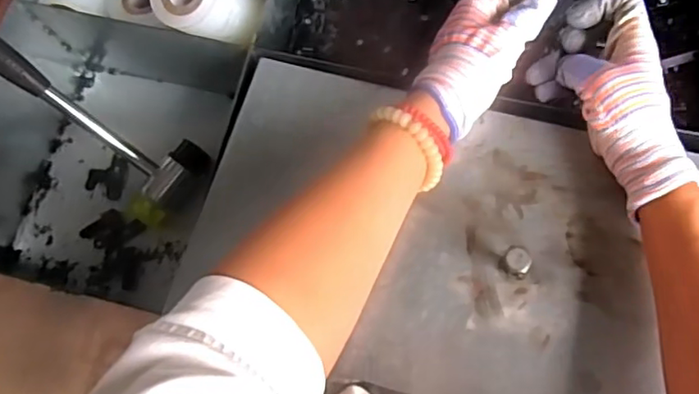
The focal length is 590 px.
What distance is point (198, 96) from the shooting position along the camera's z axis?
592mm

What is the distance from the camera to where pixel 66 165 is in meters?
0.575

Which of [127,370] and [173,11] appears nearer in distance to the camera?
[127,370]

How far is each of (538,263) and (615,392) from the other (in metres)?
0.088

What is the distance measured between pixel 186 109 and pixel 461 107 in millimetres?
317

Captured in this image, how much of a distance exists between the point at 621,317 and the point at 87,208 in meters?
0.458

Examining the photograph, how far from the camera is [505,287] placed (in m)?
0.391

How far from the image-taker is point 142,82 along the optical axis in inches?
23.46

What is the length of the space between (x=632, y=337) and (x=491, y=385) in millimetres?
95

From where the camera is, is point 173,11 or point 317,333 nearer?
point 317,333

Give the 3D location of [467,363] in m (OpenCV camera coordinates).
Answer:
(0.076, 0.103, 0.383)

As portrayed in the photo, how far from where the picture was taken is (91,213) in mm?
565

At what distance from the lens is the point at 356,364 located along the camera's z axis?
378 millimetres

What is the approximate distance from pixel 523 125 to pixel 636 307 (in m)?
0.142

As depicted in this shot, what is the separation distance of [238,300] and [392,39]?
1.015ft

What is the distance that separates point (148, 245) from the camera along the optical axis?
0.550 m

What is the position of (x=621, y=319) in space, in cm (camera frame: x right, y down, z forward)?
(17.5, 7.8, 37.9)

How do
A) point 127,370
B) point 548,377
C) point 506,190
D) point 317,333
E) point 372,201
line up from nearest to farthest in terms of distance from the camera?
1. point 127,370
2. point 317,333
3. point 372,201
4. point 548,377
5. point 506,190

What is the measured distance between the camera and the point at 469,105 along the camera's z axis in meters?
0.376

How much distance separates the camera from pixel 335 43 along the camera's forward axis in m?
0.515

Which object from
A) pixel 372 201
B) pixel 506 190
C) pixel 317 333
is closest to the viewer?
pixel 317 333

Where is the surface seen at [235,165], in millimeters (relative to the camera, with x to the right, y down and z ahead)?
(-80, -24, 429)

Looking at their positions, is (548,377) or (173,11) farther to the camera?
(173,11)
